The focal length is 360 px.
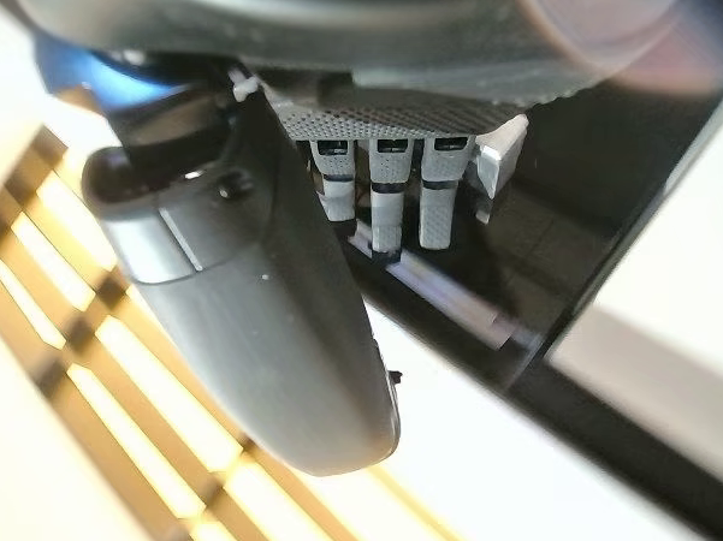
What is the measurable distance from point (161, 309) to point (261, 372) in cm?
2.1

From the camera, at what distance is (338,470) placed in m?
0.093

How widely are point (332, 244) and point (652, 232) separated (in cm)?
14.9

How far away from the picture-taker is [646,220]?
0.508ft

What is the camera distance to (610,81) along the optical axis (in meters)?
0.157

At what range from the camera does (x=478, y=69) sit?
5.1 centimetres

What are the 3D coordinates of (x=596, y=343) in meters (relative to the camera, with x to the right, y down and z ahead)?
(0.093, 0.029, 0.145)

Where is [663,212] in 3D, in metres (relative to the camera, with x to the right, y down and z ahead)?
(0.125, -0.024, 0.154)

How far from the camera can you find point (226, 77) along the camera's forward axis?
0.053 meters

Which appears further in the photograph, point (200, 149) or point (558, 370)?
point (558, 370)

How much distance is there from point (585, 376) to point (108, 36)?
0.168 metres

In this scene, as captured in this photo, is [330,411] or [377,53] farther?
[330,411]

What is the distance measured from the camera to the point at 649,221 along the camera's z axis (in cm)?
15.4

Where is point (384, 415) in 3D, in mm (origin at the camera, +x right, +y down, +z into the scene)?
(6, 37, 92)

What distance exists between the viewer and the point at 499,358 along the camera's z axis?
152 millimetres

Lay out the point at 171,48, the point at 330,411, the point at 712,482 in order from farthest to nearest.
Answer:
the point at 712,482
the point at 330,411
the point at 171,48

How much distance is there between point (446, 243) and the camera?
0.150 m

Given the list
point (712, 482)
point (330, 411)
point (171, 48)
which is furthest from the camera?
point (712, 482)

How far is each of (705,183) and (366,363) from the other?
16.6 centimetres

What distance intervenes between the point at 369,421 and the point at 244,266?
5.1 cm

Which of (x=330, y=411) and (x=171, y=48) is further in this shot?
(x=330, y=411)

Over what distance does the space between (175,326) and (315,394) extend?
0.031m

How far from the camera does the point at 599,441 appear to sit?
0.459 ft
